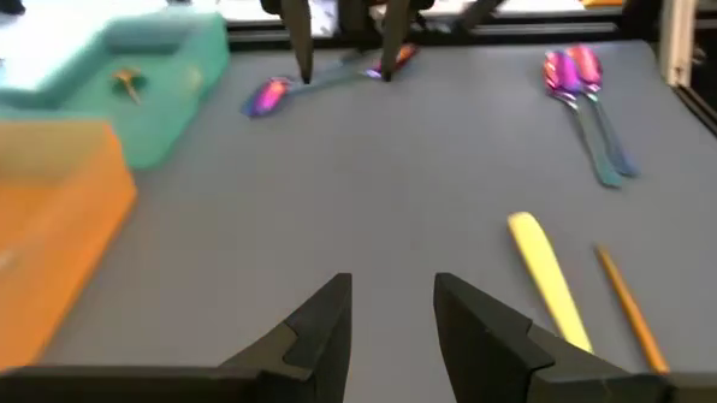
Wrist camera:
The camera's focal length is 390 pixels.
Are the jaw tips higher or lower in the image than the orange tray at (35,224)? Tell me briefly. In the image, the jaw tips appear lower than the orange tray at (35,224).
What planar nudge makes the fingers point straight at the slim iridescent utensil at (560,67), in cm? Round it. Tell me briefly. Go 21 cm right and 7 cm up.
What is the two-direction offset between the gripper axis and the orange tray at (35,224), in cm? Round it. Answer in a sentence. It's 21 cm left and 3 cm down in the gripper's frame.
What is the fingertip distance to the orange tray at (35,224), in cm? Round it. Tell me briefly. approx 25 cm
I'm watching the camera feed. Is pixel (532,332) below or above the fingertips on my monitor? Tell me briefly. Pixel (532,332) appears below the fingertips in the 2D image.
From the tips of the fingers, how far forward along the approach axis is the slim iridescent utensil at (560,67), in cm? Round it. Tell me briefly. Roughly 36 cm ahead of the tips.
